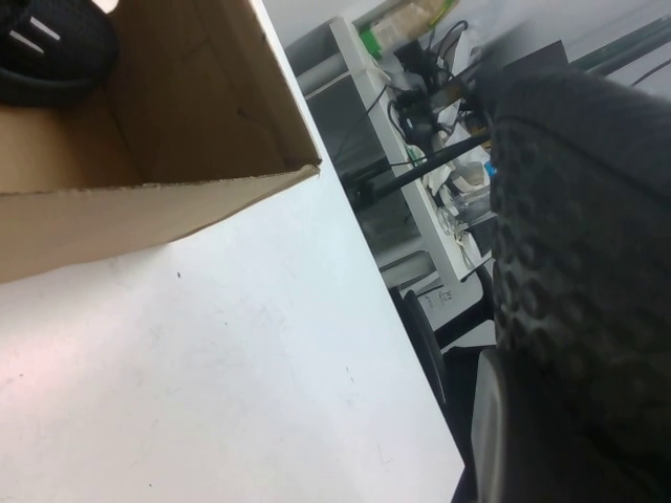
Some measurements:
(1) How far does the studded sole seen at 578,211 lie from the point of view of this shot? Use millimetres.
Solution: 97 millimetres.
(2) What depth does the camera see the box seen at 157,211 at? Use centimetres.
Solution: 28.5 centimetres.
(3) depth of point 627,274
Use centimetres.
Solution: 8.8 centimetres.
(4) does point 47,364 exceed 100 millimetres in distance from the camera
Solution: Yes.
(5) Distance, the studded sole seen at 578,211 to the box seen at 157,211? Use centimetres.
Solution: 22.1 centimetres.
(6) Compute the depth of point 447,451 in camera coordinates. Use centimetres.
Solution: 76.5 centimetres.
